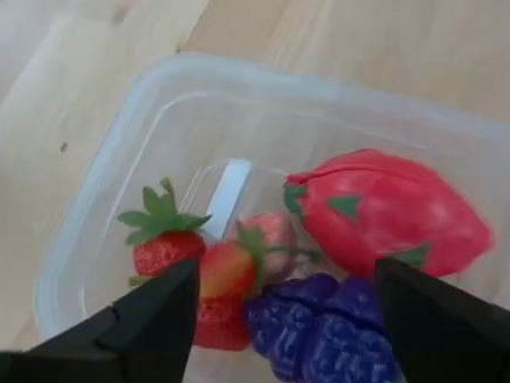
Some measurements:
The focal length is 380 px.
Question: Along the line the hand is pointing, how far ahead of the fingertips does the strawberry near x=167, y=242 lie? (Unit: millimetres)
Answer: 42 mm.

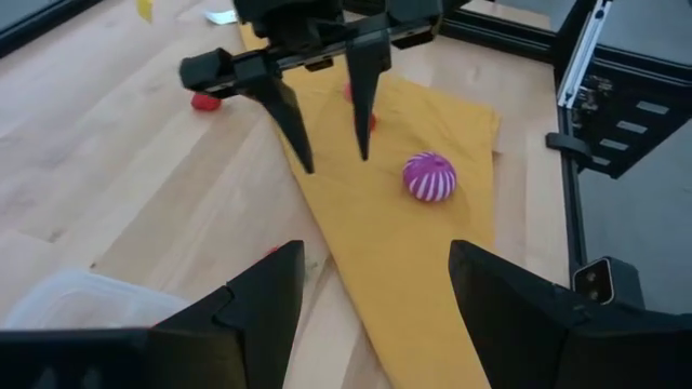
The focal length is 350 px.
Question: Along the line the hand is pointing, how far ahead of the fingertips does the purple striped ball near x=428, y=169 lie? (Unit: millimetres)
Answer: 246 mm.

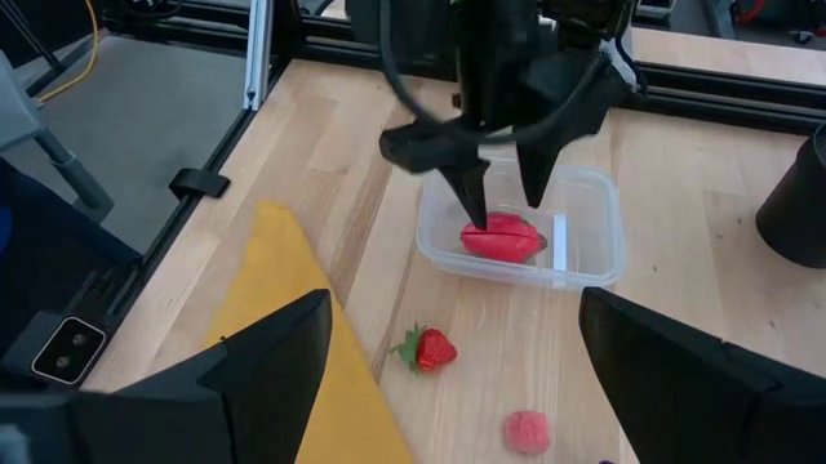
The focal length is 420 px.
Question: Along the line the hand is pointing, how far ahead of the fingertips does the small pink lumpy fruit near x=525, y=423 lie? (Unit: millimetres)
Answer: 141 mm.

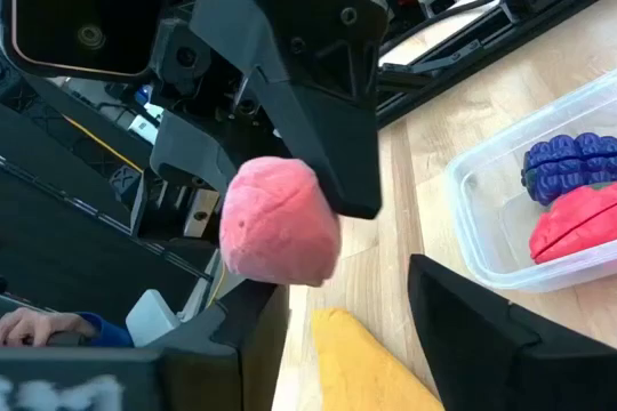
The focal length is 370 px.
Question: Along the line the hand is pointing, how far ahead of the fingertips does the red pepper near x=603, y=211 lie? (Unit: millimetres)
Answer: 90 mm.

